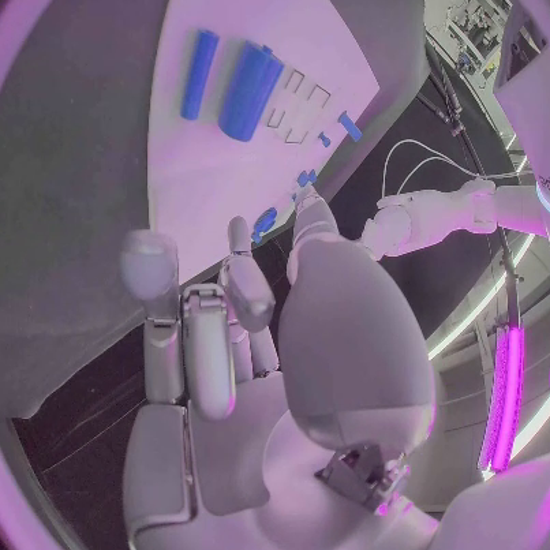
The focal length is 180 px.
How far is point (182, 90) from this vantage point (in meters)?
0.093

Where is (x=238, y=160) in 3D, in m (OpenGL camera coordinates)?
(-0.044, 0.106, -0.195)

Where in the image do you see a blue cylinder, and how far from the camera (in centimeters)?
(250, 89), 10.6 centimeters

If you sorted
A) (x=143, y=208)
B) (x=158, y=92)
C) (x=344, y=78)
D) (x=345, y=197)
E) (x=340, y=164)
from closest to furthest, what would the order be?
1. (x=158, y=92)
2. (x=143, y=208)
3. (x=344, y=78)
4. (x=340, y=164)
5. (x=345, y=197)

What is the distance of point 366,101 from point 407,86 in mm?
238

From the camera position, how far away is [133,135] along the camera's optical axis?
0.094 m

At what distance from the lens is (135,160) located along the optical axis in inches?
4.35

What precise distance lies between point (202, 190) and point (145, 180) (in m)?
0.071

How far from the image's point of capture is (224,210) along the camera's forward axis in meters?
0.262

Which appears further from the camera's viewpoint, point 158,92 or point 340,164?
point 340,164

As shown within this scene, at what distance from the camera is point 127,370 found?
64.4 centimetres

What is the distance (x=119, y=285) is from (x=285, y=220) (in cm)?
45.1

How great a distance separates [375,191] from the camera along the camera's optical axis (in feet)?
2.256

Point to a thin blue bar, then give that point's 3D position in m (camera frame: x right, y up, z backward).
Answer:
[199, 73], at (-0.048, 0.099, -0.081)

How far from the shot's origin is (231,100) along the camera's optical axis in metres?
0.116

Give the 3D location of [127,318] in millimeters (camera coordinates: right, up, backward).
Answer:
(-269, -66, -272)

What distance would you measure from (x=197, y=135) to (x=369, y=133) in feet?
1.673

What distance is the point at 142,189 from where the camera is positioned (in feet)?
0.443

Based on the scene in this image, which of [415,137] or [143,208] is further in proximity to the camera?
[415,137]
